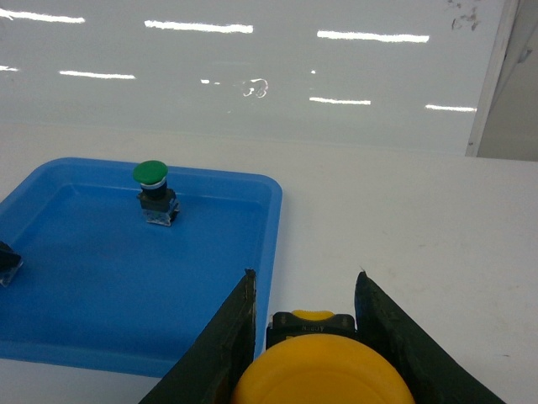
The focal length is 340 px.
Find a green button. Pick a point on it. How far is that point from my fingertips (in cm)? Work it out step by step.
Where the fingertips would meet: at (306, 284), depth ≈ 10.1 cm
Green button: at (150, 172), depth ≈ 37.6 cm
Ahead = object depth − fingertip depth = 37.6 − 10.1 = 27.5 cm
Right of the fingertips ≈ -15.0 cm
Down from the fingertips ≈ -6.3 cm
Total distance = √(ahead² + right² + down²) = √(27.5² + (-15.0)² + (-6.3)²) = 32.0 cm
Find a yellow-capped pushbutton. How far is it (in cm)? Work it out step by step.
Position in the image: (314, 368)
Edges: (247, 369), (394, 369)
Apparent span = 394 − 247 = 147 px
True span ≈ 3.0 cm
Distance from the camera = focal length × true span / apparent span = 340 × 3.0 / 147 = 6.9 cm
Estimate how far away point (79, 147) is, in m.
0.549
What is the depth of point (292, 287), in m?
0.366
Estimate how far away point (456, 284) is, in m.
0.382
